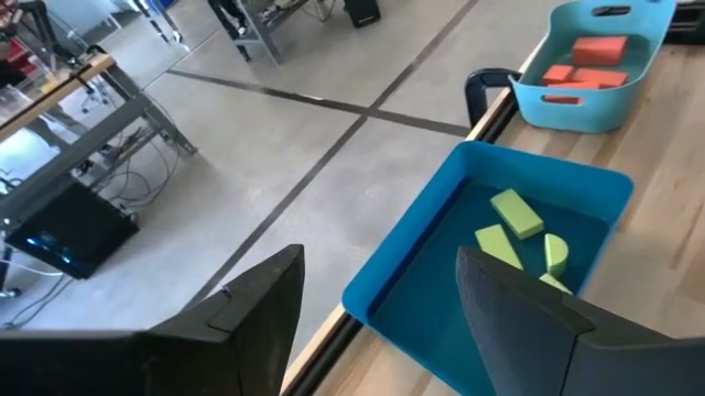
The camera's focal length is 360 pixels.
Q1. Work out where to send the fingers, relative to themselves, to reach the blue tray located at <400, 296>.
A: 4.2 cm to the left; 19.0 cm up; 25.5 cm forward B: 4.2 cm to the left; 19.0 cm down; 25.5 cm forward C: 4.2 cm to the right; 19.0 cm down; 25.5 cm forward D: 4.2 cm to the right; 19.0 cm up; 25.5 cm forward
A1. C

